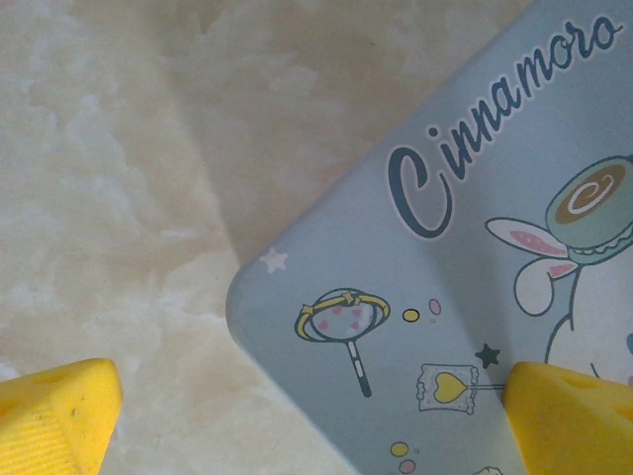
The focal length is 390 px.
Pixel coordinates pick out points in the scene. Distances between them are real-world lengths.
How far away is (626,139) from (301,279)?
95mm

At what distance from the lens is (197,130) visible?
6.67 inches

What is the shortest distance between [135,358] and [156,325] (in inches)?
0.62

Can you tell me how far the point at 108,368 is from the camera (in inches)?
3.54

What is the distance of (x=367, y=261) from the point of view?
0.089m

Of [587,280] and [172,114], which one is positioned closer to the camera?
[587,280]

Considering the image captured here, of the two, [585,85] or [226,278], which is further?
[226,278]

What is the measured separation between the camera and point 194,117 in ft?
0.557

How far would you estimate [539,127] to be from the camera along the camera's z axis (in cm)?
9.9

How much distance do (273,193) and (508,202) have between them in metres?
0.098

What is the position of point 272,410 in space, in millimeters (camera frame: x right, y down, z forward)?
(-15, 70, 159)

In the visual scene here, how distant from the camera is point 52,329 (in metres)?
0.156

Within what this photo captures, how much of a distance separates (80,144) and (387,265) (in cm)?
14.6

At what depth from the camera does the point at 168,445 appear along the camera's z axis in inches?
6.08

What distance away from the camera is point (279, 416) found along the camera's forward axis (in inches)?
6.26

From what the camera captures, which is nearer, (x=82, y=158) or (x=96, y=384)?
(x=96, y=384)

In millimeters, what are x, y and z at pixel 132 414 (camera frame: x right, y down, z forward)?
(-71, 70, 155)

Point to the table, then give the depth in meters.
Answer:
(119, 148), 0.166 meters
